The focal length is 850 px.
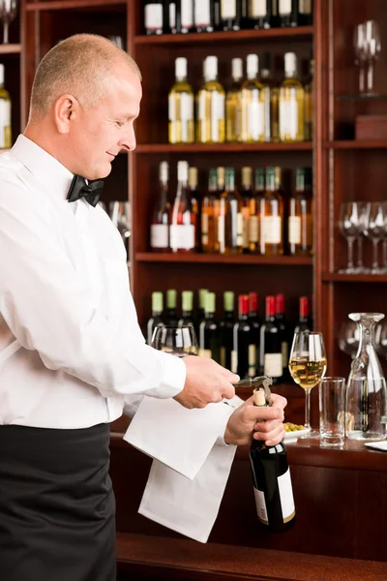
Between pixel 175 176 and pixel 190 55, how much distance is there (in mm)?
531

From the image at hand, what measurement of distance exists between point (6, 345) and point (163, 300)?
2369 mm

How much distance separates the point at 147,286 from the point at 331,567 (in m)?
2.15

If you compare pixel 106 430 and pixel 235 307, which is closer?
pixel 106 430

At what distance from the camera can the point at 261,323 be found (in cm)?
363

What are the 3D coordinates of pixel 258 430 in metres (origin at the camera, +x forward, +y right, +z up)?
(1.69, 0.13, -0.28)

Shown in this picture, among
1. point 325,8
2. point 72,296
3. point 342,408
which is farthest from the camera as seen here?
point 325,8

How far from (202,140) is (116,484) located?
1908mm

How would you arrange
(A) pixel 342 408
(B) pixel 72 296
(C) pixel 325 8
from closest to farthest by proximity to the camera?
(B) pixel 72 296
(A) pixel 342 408
(C) pixel 325 8

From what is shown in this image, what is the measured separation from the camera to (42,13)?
376 cm

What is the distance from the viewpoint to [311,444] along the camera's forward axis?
6.07 feet

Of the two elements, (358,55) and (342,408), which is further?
(358,55)

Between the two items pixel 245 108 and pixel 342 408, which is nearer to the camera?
pixel 342 408

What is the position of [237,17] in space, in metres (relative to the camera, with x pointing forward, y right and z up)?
(3.48, 0.18, 1.11)

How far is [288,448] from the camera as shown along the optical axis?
183 cm

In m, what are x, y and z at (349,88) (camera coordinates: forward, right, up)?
(3.40, 0.62, 0.80)

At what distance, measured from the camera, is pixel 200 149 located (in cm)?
351

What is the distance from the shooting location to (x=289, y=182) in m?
3.66

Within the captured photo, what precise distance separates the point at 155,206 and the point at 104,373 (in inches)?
92.8

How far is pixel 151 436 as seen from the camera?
5.79 ft

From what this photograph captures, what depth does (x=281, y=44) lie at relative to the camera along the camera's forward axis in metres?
3.60

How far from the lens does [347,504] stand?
1804 millimetres

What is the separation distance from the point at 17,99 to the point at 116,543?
273cm
